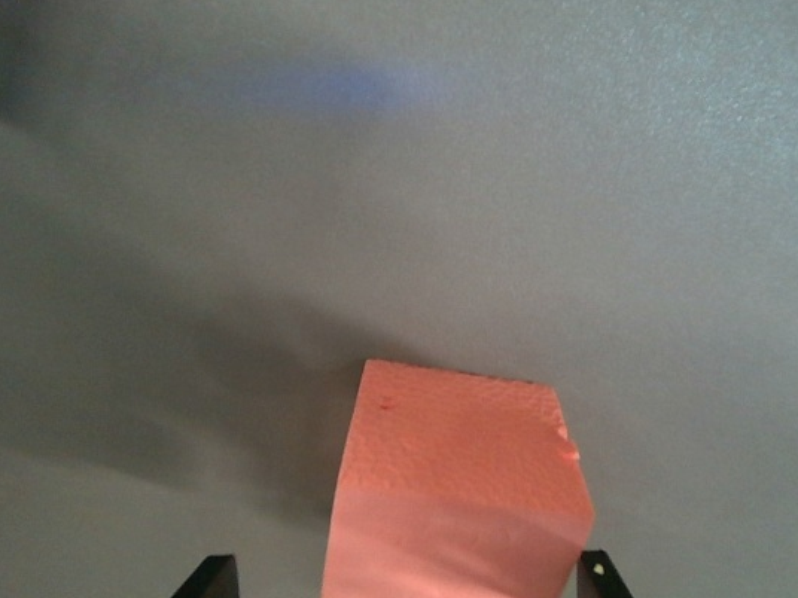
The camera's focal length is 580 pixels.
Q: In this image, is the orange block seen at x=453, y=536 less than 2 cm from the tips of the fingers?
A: Nope
